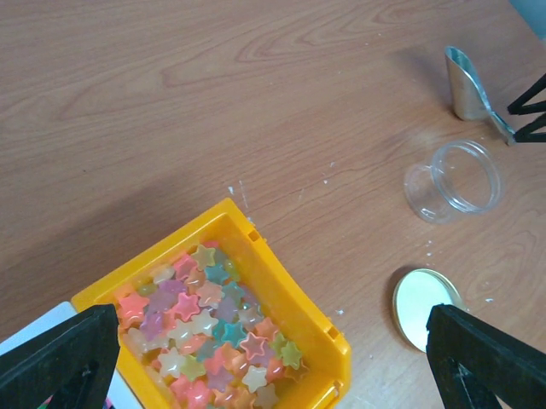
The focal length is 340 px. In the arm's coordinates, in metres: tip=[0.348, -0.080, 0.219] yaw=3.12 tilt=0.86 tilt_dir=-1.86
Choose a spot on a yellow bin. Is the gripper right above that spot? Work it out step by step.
Yellow bin: at (224, 225)
Spot straight below the gripper: (202, 334)
Gap right in the image ~ 0.006 m
Gap up in the image ~ 0.077 m
Image right, in the arm's axes = (cos(yaw), sin(yaw)) = (cos(3.12), sin(3.12)) = (-1.000, 0.022)
Image up, in the arm's axes = (-sin(yaw), cos(yaw)) = (-0.022, -1.000)
Move = gap right * image right + gap up * image up = 0.006 * (-1.000, 0.022) + 0.077 * (-0.022, -1.000) = (-0.008, -0.077) m
Target = tip + move = (0.348, -0.080) + (-0.008, -0.077) = (0.340, -0.157) m
Length of the move = sqrt((-0.008)**2 + (-0.077)**2) = 0.077 m
Lined up (within 0.02 m)? 0.077 >= 0.02, so no
